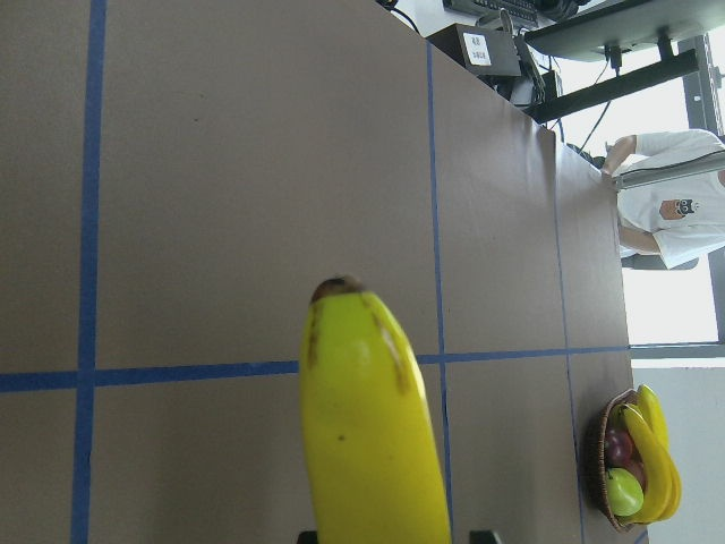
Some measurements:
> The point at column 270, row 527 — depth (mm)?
I'd estimate 400 millimetres.
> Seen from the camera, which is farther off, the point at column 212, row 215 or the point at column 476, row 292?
The point at column 476, row 292 is further.
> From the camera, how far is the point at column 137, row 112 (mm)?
356 millimetres, roughly.
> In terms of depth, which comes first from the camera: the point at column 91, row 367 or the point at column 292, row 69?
It's the point at column 91, row 367.
